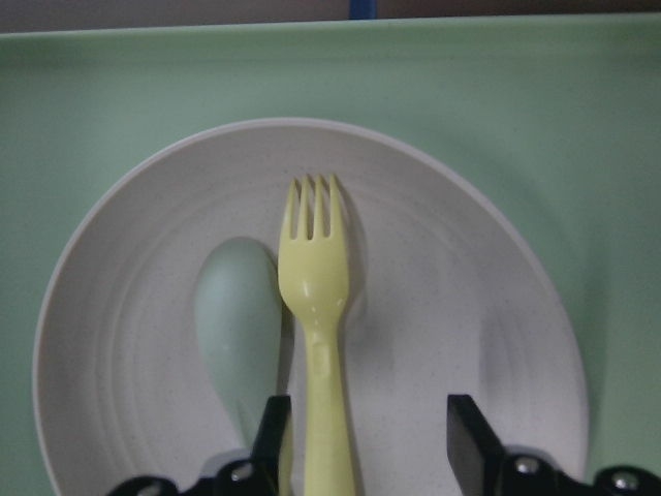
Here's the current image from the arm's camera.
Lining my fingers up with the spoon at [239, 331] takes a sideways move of 5 cm left.
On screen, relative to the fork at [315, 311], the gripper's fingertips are lower.
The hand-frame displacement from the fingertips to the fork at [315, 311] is 2 cm left, 3 cm up and 2 cm forward.
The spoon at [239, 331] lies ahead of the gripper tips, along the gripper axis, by 2 cm.
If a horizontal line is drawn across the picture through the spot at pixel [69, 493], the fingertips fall above it.
